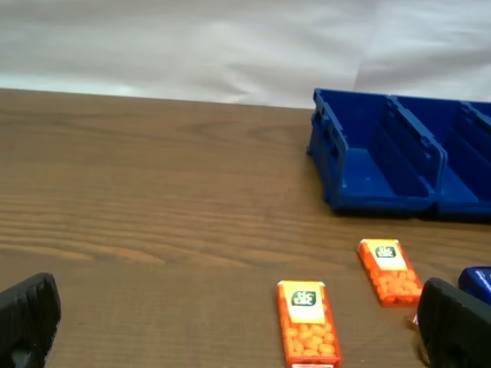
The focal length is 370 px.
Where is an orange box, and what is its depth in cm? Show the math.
Position in the image: (306, 320)
Edge pixels: (282, 328), (332, 321)
Apparent span = sqrt((332 - 282)**2 + (328 - 321)**2) = 50 px
Actual span ~ 3.8 cm
Distance = focal length * actual span / apparent span = 370 * 3.8 / 50 = 28.1 cm
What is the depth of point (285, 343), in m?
0.259
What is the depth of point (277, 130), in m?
0.555
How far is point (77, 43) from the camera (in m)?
0.578
